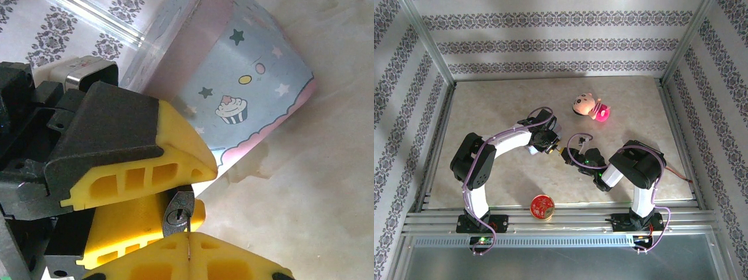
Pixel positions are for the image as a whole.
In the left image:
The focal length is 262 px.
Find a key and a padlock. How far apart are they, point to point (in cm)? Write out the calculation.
Key: pixel (189, 226), depth ≈ 12.2 cm
Padlock: pixel (175, 211), depth ≈ 11.6 cm
Offset across the image ≈ 1.0 cm
Depth offset = 12.2 - 11.6 = 0.6 cm
Distance = sqrt(offset across the image^2 + depth offset^2) = sqrt(1.0^2 + 0.6^2) = 1.2 cm
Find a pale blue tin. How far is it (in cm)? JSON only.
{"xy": [252, 85], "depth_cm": 12.5}
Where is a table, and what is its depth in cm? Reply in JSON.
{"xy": [332, 204], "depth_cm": 11.5}
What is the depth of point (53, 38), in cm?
66.7
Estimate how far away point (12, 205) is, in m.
0.087
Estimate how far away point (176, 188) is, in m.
0.111
